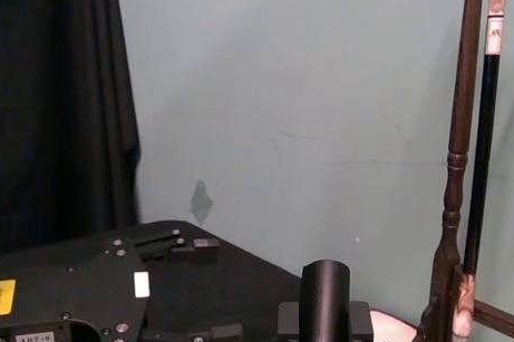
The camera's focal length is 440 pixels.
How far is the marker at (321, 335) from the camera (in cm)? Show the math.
True span ≈ 1.8 cm
Edge pixels: (299, 335), (349, 336)
Span in the image = √((349 − 299)² + (336 − 335)²) = 50 px
Depth = focal length × true span / span in the image = 440 × 1.8 / 50 = 15.8 cm
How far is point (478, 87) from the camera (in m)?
0.361
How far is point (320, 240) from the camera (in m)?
0.537
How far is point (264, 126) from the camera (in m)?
0.575
